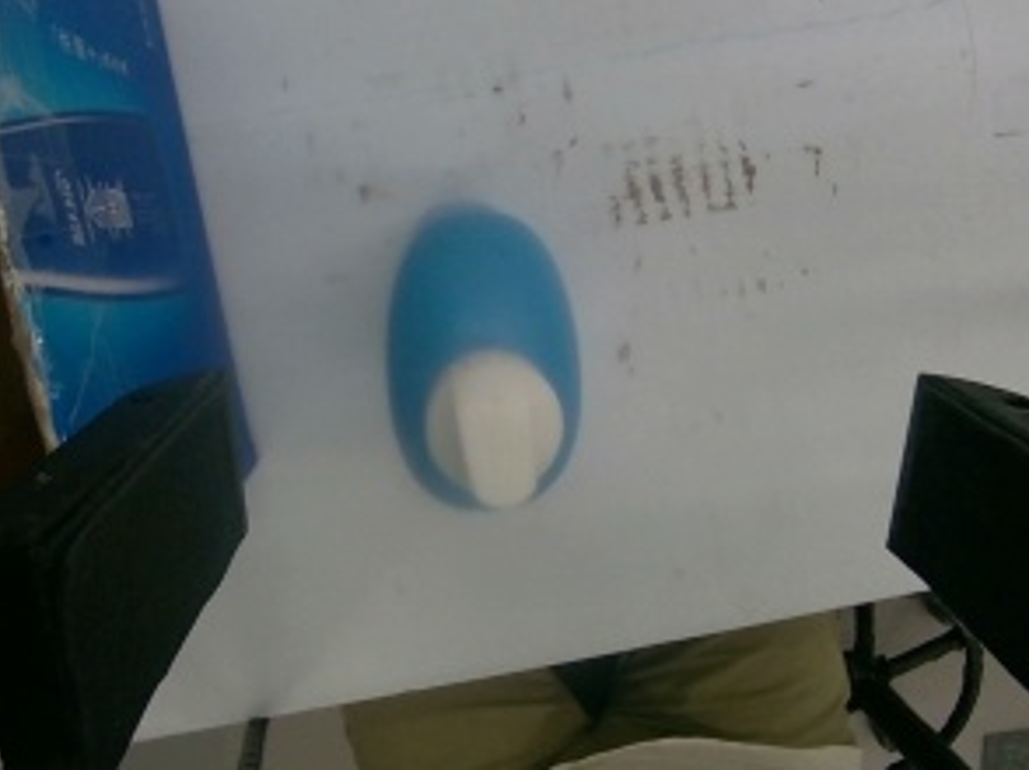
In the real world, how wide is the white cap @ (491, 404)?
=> I'd say 3.3 centimetres.
